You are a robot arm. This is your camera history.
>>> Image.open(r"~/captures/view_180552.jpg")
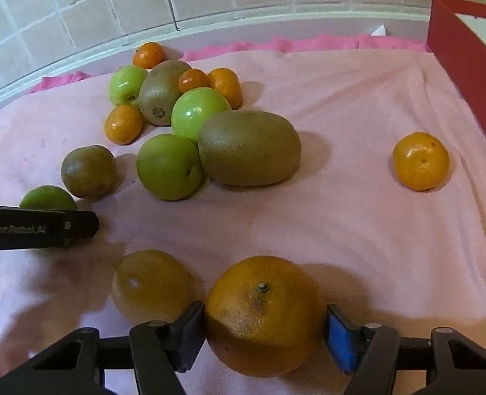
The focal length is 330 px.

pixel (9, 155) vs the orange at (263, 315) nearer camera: The orange at (263, 315)
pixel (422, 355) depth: 76 millimetres
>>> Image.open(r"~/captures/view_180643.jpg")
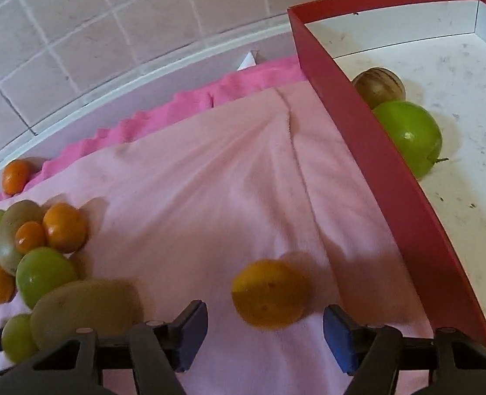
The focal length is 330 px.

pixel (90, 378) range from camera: 60 millimetres
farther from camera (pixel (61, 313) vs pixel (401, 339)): Pixel (61, 313)
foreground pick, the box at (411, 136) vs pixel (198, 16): The box at (411, 136)
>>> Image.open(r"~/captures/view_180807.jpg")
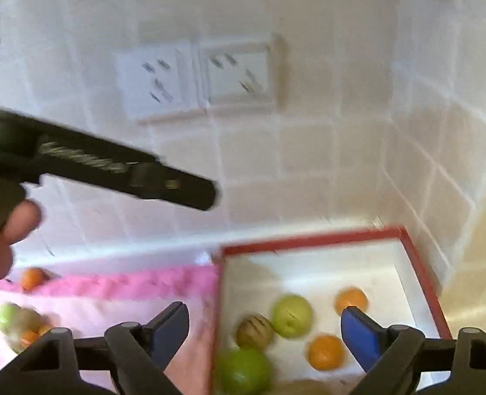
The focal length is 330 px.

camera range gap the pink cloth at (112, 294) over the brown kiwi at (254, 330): 107 millimetres
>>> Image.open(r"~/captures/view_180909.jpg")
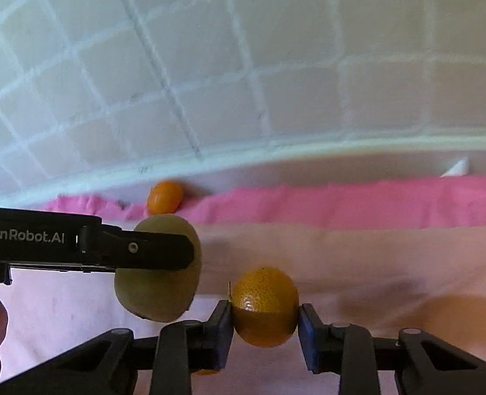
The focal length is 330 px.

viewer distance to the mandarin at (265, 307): 117 millimetres
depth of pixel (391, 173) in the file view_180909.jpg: 293 millimetres
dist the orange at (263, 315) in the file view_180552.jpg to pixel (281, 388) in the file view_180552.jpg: 69 millimetres
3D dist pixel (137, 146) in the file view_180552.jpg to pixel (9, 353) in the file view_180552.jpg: 203 millimetres
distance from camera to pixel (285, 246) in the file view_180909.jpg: 254 millimetres
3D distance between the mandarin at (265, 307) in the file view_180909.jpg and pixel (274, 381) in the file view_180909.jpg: 110 millimetres
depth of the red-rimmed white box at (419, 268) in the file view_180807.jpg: 312 millimetres
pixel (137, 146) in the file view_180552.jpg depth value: 280 millimetres
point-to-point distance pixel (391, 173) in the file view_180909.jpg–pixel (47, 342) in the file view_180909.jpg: 375 millimetres
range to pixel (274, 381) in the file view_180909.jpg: 192 millimetres
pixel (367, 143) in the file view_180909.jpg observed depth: 291 millimetres
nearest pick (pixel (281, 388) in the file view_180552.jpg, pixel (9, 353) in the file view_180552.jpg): Pixel (281, 388) in the file view_180552.jpg
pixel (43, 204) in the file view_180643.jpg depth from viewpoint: 276 millimetres
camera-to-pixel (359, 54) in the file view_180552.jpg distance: 313 millimetres
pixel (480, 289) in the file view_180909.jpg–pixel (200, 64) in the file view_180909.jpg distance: 281 millimetres
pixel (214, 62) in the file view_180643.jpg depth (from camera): 335 millimetres
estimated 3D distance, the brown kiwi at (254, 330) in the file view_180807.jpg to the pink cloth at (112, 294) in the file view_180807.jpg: 221 millimetres
